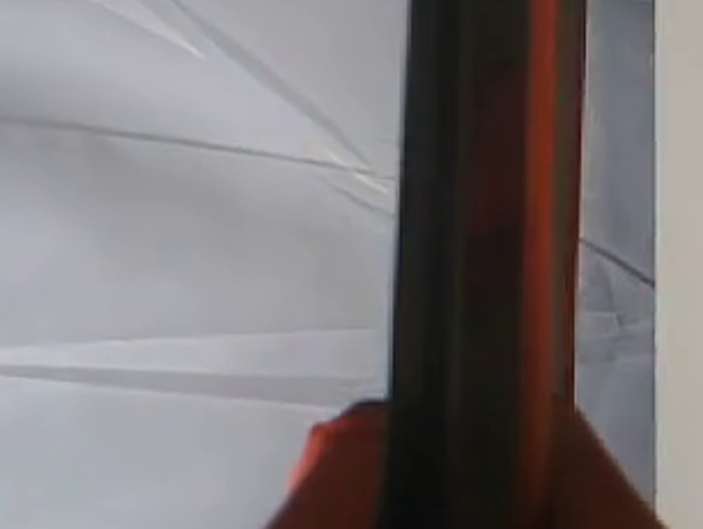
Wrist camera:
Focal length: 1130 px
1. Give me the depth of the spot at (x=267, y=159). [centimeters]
approx. 82.5 cm
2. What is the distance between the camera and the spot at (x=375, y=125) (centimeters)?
approx. 83.9 cm
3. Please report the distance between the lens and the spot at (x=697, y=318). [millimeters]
approx. 687 mm
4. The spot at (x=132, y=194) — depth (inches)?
approx. 31.6 in
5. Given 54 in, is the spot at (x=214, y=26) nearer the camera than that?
yes
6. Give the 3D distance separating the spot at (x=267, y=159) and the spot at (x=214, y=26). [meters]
approx. 0.104 m
